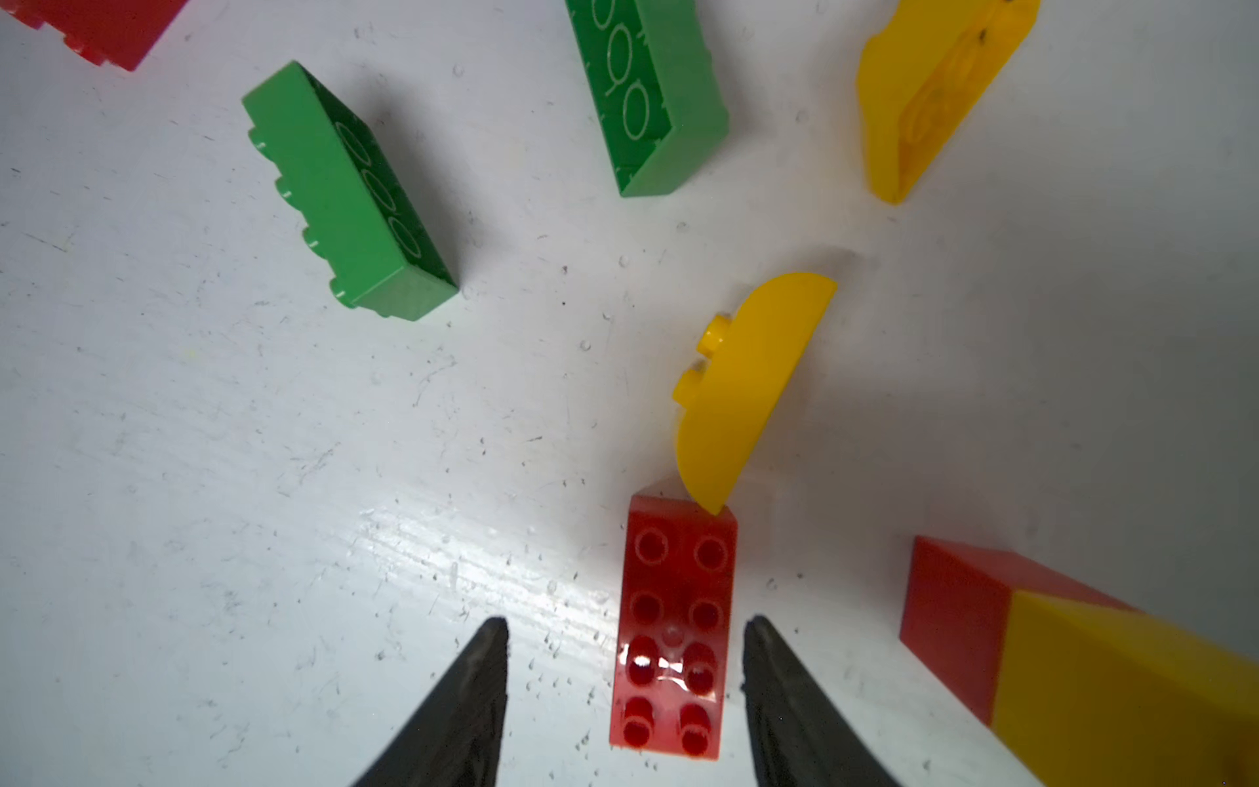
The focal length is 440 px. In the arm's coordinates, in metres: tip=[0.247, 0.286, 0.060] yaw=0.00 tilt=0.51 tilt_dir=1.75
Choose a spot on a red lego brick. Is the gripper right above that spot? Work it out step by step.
Red lego brick: at (679, 542)
Where the gripper would land: (637, 596)
Error right in the picture ≈ 0.012 m
Error up in the picture ≈ 0.013 m
Picture right, in the arm's axes = (cos(yaw), sin(yaw)) = (cos(0.00), sin(0.00)) = (1.000, 0.000)
Picture up, in the arm's axes = (-sin(yaw), cos(yaw)) = (0.000, 1.000)
Move = error right × picture right + error up × picture up = 0.012 × (1.000, 0.000) + 0.013 × (0.000, 1.000) = (0.012, 0.013) m
Goal = tip + move = (0.247, 0.286) + (0.012, 0.013) = (0.259, 0.299) m
Distance to move = √(0.012² + 0.013²) = 0.018 m
Lined up (within 0.02 m)? 0.018 < 0.02, so yes
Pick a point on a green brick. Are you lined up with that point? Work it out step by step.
Green brick: at (640, 42)
Where the gripper would land: (637, 596)
Error right in the picture ≈ 0.000 m
Error up in the picture ≈ 0.138 m
Picture right, in the arm's axes = (cos(yaw), sin(yaw)) = (cos(0.00), sin(0.00)) = (1.000, 0.000)
Picture up, in the arm's axes = (-sin(yaw), cos(yaw)) = (0.000, 1.000)
Move = error right × picture right + error up × picture up = 0.000 × (1.000, 0.000) + 0.138 × (0.000, 1.000) = (0.000, 0.138) m
Goal = tip + move = (0.247, 0.286) + (0.000, 0.138) = (0.247, 0.424) m
Distance to move = √(0.000² + 0.138²) = 0.138 m
Lined up (within 0.02 m)? 0.138 ≥ 0.02, so no
